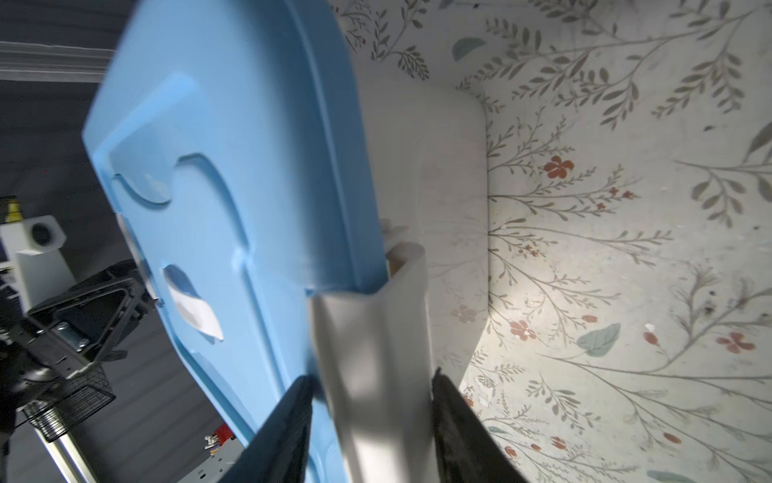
Prompt: In the tool frame, what is the left/right and up/down move toward the blue lid?
[A] left: 3.5 centimetres, then up: 7.8 centimetres [B] right: 3.5 centimetres, then up: 7.8 centimetres [C] left: 3.5 centimetres, then down: 7.8 centimetres [D] right: 3.5 centimetres, then down: 7.8 centimetres
Response: [A] left: 3.5 centimetres, then up: 7.8 centimetres

Prompt: Approach-axis distance from fingertips to the blue lid, please.
Response: 0.7 centimetres

